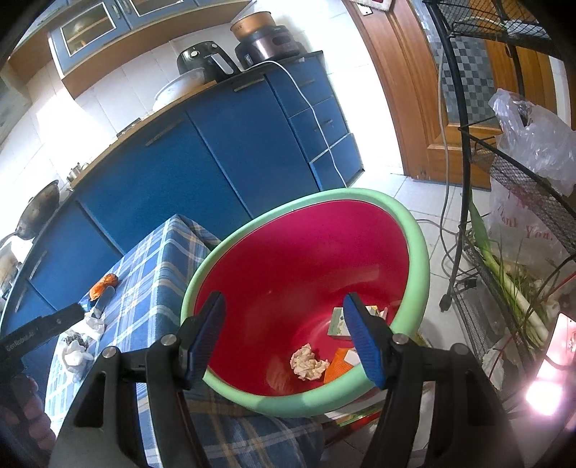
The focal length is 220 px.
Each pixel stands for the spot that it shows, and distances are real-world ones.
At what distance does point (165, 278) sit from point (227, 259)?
3.42 inches

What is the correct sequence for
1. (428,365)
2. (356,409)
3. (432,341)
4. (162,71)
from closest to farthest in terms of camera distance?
(428,365) → (356,409) → (432,341) → (162,71)

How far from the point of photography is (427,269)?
0.12 meters

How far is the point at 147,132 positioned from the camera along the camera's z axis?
54.4 cm

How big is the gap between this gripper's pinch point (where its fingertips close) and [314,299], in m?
0.26

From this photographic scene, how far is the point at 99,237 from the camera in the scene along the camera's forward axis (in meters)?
0.53

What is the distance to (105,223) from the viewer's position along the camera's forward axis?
1.745 ft

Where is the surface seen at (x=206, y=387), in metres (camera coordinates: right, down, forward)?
(-0.076, 0.143, 0.167)

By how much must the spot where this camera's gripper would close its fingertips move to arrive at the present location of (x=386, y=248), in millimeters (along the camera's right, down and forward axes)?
(112, -25, 100)

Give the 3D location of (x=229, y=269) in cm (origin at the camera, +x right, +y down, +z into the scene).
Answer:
(-7.3, 4.1, 28.2)

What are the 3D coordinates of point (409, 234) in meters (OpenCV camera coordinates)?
(0.092, -0.003, 0.146)

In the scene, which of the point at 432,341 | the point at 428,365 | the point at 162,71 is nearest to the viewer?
the point at 428,365

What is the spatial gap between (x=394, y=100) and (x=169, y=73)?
3.872 ft

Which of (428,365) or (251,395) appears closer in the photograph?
(428,365)

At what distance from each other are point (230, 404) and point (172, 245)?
9.77 inches

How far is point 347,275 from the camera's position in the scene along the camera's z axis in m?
0.33

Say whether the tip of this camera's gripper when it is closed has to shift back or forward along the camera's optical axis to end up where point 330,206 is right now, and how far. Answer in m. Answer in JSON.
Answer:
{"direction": "forward", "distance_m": 0.134}

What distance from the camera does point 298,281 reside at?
0.34 m

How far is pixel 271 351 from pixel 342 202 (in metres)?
0.24

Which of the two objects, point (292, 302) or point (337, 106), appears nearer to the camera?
point (292, 302)

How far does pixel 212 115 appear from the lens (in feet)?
2.19

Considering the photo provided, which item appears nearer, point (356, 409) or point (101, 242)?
point (356, 409)

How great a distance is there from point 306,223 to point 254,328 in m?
0.17

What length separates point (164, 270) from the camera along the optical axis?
0.855ft

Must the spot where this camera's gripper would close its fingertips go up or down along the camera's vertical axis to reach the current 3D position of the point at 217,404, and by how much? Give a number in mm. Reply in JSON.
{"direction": "down", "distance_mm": 124}

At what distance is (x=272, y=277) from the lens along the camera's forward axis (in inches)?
12.72

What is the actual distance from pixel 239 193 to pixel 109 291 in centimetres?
61.0
